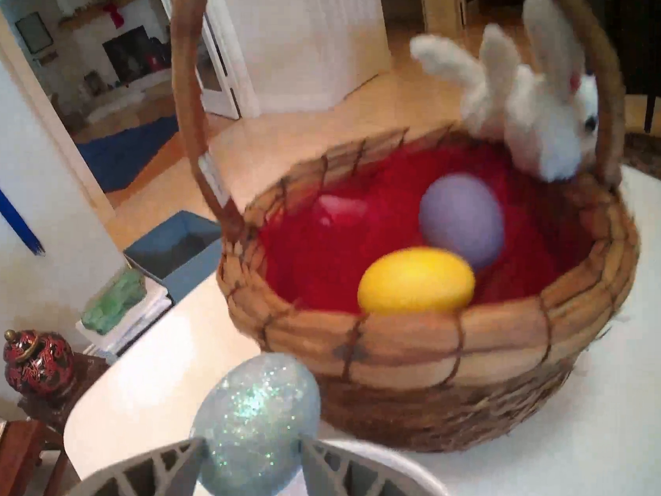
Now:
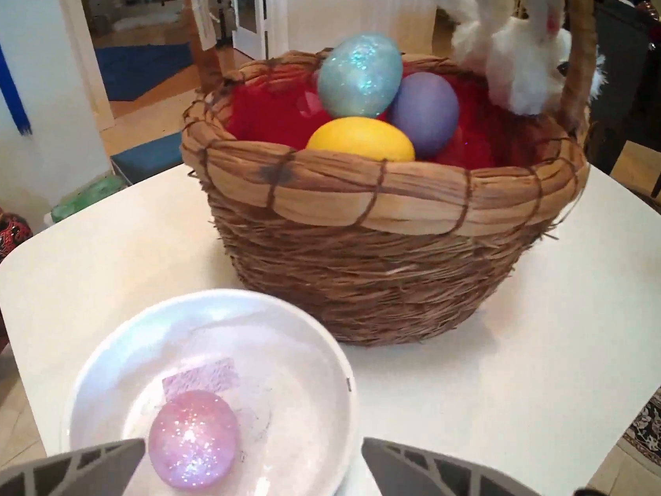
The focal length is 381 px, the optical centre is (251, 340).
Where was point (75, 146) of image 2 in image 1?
[88, 251]
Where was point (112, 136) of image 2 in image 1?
[117, 229]
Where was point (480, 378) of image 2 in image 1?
[574, 452]
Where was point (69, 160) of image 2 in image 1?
[86, 265]
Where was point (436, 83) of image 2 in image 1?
[470, 188]
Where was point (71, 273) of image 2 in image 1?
[138, 425]
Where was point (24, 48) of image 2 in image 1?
[15, 173]
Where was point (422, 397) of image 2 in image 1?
[526, 491]
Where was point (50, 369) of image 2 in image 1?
out of view
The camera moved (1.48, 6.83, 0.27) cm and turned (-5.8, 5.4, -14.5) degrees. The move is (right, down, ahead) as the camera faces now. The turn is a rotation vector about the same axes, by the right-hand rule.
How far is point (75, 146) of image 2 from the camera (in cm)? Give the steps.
Same point in image 1: (88, 251)
Lens distortion: too large to triangulate
Depth by eye ~ 127.1 cm
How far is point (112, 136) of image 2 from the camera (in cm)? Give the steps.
Same point in image 1: (117, 229)
Lens distortion: too large to triangulate
Depth by eye ~ 240.4 cm
